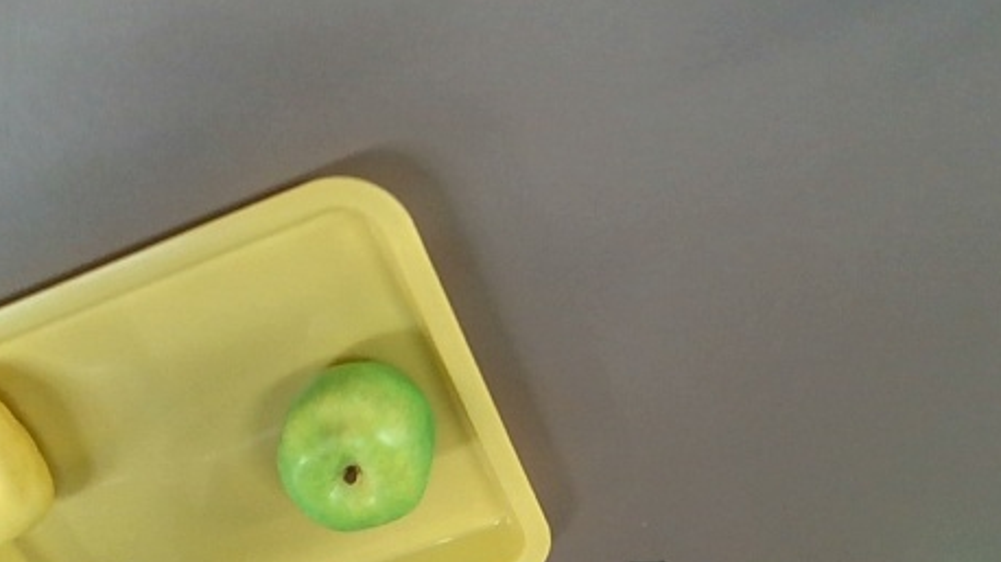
How far into the scene is the apple located at (x=359, y=442), counting from the camera?
A. 15 cm
B. 9 cm
C. 40 cm
D. 24 cm
C. 40 cm
For a two-finger grasp, how wide is the apple located at (x=359, y=442)?
A. 11 cm
B. 8 cm
C. 5 cm
D. 3 cm
B. 8 cm
